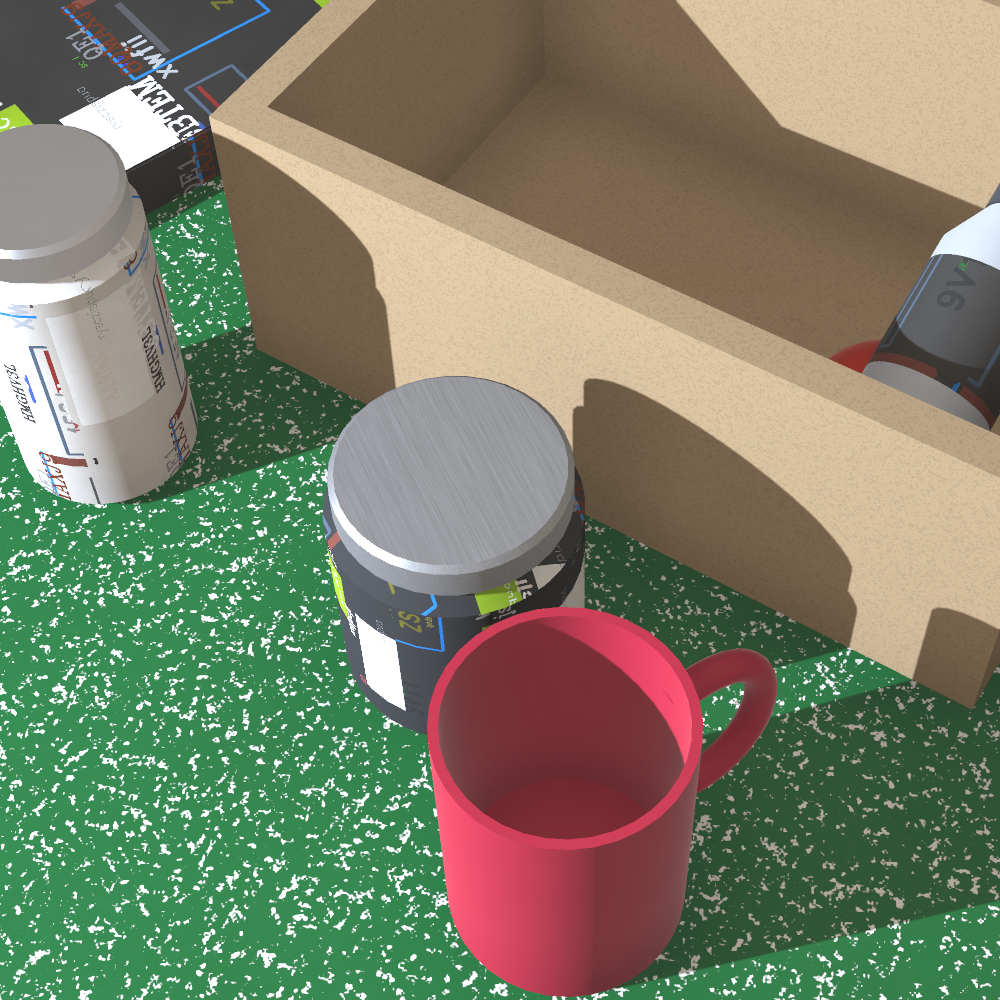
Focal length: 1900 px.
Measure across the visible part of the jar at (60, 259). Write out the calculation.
Physical size: about 14.0 cm
Edge pixels: (26, 125), (122, 500)
Apparent size = sqrt((122 - 26)^2 + (500 - 125)^2) = 387 px
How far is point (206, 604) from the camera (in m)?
0.667
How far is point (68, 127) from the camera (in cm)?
61.8
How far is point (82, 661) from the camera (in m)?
0.655
